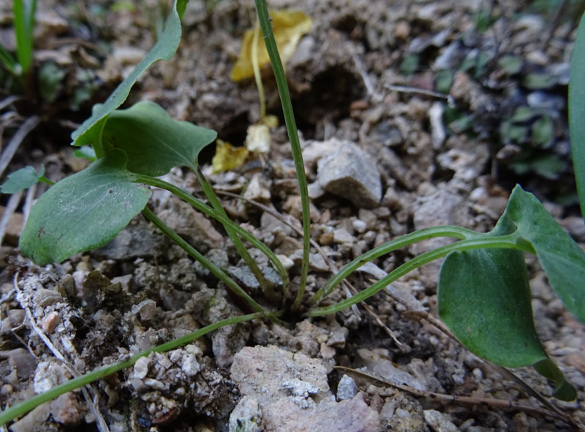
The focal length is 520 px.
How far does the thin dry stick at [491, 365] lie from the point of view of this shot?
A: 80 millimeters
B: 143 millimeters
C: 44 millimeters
B
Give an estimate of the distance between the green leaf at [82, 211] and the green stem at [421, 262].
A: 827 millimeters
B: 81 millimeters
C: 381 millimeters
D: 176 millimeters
B
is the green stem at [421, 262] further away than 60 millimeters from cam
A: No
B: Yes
B
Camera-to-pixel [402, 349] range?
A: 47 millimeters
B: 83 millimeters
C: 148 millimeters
C
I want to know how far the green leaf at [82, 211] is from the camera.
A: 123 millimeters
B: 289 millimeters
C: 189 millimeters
A
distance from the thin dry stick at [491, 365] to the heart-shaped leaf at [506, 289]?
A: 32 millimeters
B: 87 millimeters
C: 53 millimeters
A
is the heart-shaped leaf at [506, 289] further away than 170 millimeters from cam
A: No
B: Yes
A
